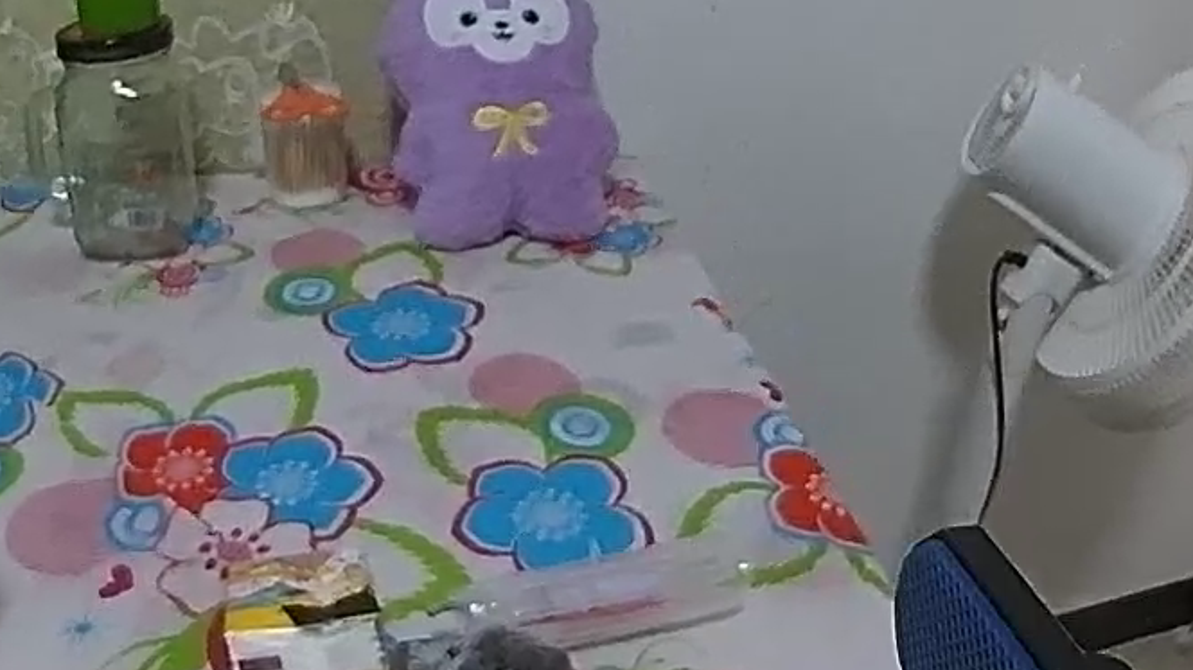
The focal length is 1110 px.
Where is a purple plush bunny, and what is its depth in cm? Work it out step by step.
Position in the image: (509, 142)
Edge pixels: (402, 98), (591, 71)
Span in pixels = √((591 − 402)² + (98 − 71)²) = 191 px
Real span ≈ 11.9 cm
Distance = focal length × real span ÷ span in pixels = 1110 × 11.9 ÷ 191 = 69.2 cm
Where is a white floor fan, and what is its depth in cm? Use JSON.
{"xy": [1177, 214], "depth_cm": 64.8}
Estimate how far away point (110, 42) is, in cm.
62.2
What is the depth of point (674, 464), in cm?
47.5
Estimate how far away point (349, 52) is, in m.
0.780
